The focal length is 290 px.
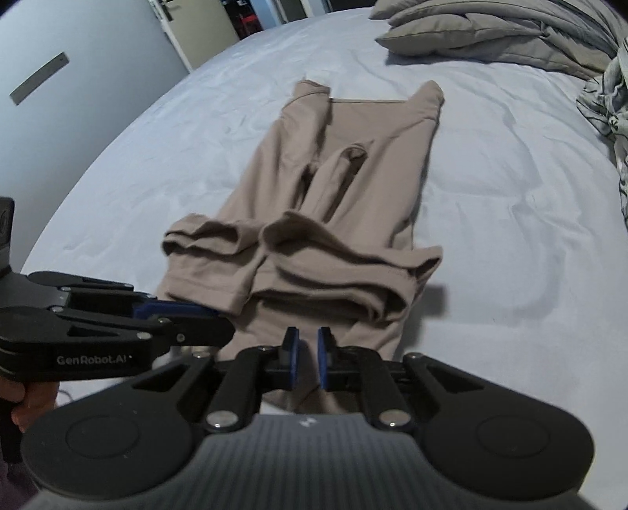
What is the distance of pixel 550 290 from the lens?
151 mm

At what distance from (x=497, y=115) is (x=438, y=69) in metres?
0.182

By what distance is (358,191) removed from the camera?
0.738 feet

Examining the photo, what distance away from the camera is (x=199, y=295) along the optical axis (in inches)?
6.96

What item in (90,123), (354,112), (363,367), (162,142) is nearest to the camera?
(363,367)

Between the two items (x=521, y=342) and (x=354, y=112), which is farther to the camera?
(x=354, y=112)

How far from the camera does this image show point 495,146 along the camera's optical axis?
23.9 centimetres

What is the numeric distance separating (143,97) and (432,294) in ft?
6.816

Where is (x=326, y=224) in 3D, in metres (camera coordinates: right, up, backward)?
(0.012, 0.030, -0.213)

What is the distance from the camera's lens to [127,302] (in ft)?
0.546

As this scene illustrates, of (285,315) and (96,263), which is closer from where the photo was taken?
(285,315)

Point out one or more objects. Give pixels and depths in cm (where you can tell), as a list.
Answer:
- taupe shirt [373,156]: 24.0 cm
- grey duvet [490,35]

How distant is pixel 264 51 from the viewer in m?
0.767

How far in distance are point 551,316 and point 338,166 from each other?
19.3 centimetres

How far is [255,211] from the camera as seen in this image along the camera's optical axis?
0.255 m

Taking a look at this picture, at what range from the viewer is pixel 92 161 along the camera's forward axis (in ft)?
4.236

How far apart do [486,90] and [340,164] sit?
0.294 metres

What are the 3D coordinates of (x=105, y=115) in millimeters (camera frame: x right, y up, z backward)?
(-1226, 896, -1278)
